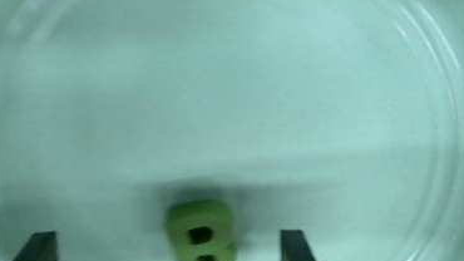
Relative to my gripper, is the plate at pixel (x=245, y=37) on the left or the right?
right
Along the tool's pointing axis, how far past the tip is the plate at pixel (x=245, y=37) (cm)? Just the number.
1
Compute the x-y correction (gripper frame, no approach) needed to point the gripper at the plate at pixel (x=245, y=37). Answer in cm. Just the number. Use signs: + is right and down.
[3, -7]
